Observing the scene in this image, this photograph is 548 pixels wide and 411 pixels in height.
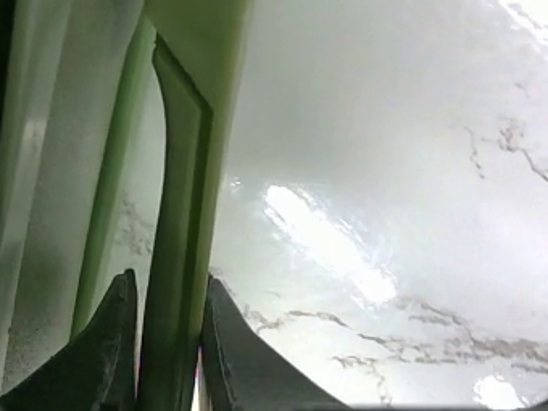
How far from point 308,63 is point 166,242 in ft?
0.22

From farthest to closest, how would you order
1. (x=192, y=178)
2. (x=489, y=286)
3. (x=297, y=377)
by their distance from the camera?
(x=489, y=286) → (x=192, y=178) → (x=297, y=377)

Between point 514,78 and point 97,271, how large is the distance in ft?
0.41

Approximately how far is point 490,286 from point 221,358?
0.369 feet

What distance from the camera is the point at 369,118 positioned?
6.61 inches

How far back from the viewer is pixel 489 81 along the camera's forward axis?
0.527 feet

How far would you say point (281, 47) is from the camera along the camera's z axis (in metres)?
0.16

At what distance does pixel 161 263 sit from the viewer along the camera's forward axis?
124mm

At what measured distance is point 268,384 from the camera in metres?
0.09

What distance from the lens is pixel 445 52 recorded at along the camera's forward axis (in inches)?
6.26

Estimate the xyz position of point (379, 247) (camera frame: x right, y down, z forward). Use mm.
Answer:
(29, 12, 184)

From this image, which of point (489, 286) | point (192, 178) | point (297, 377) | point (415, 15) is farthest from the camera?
point (489, 286)

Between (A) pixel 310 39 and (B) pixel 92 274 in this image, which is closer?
(A) pixel 310 39

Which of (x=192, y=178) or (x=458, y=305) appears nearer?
(x=192, y=178)

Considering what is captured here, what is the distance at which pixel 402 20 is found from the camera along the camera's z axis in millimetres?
157

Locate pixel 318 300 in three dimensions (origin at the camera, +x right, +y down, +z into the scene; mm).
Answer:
(13, 29, 194)

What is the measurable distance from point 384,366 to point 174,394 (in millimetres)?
91

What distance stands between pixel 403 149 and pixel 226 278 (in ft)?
0.21

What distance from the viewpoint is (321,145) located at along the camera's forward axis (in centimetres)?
17.3

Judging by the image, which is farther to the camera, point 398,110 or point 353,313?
point 353,313

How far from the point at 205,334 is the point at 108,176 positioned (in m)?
0.08

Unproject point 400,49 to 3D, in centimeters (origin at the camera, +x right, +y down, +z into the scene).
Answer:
(3.0, -3.8, 16.0)

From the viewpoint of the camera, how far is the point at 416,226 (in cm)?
17.9
